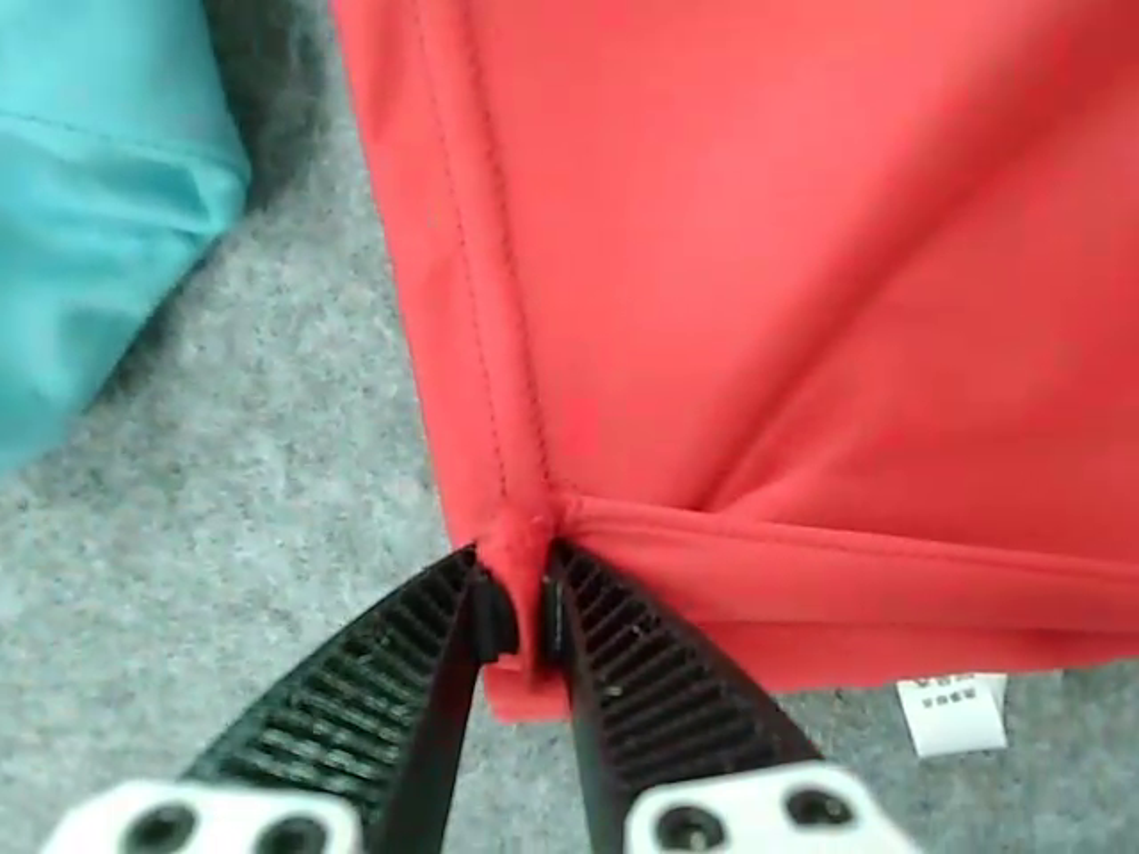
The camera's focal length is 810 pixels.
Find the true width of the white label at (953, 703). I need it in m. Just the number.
0.015
